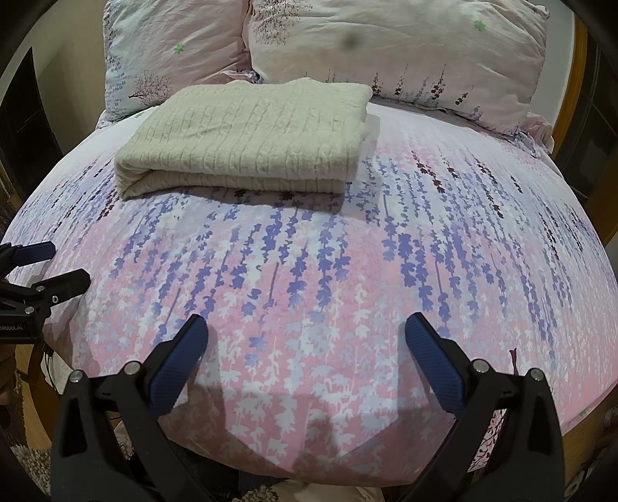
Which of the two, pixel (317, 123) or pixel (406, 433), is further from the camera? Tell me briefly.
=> It's pixel (317, 123).
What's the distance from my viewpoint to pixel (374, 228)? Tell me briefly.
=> That's 15.2 centimetres.
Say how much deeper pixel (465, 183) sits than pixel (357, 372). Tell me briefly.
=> My estimate is 9.2 centimetres.
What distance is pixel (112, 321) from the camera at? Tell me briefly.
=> Depth: 10.7 centimetres.
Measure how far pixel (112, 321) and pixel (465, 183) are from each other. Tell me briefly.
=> About 31.4 centimetres, straight-line.
